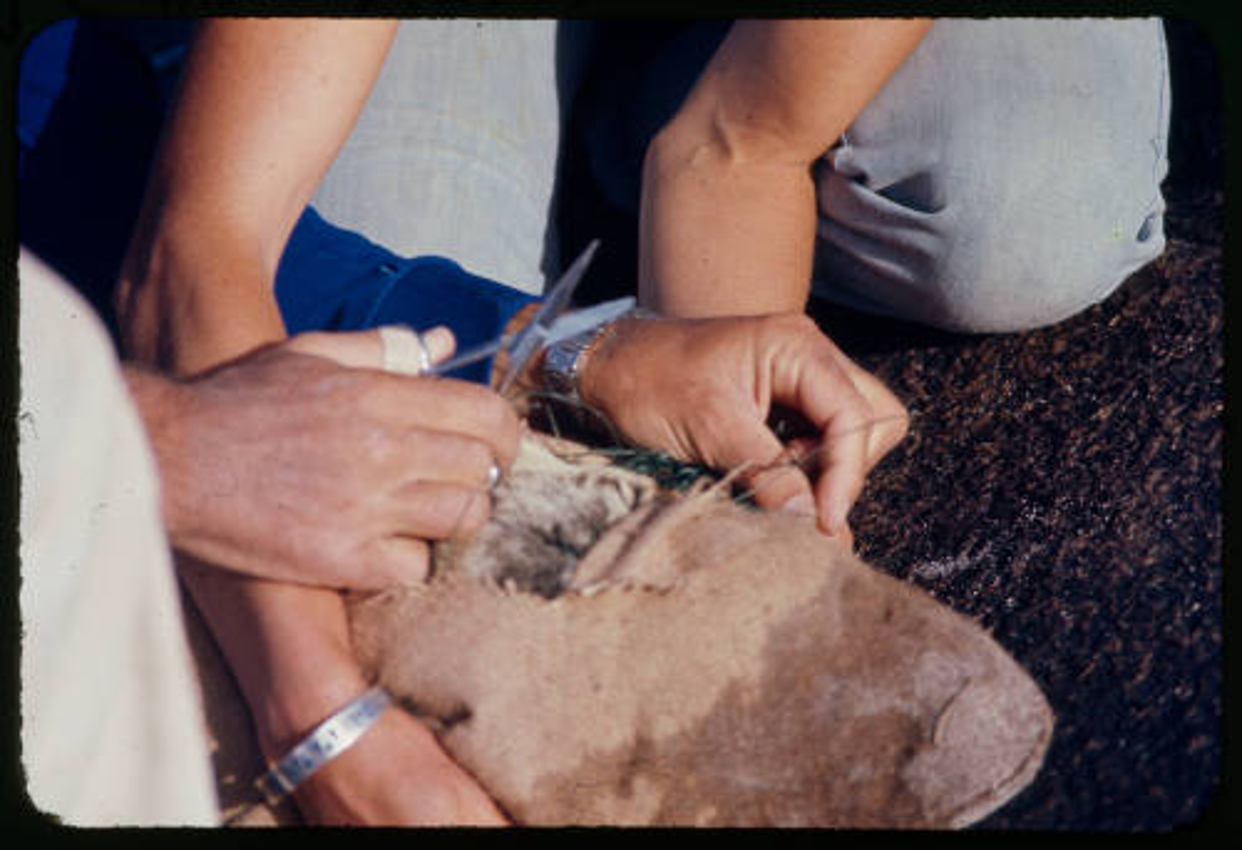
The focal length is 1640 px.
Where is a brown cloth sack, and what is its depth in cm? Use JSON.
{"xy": [696, 669], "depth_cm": 52.9}
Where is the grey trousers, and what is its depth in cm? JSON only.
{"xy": [897, 190], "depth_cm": 68.7}
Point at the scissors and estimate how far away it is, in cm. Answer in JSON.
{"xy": [542, 324], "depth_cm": 57.1}
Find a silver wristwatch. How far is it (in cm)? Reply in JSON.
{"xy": [577, 354], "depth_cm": 61.3}
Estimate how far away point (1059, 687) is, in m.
0.603
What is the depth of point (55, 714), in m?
0.507
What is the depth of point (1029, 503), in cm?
66.9
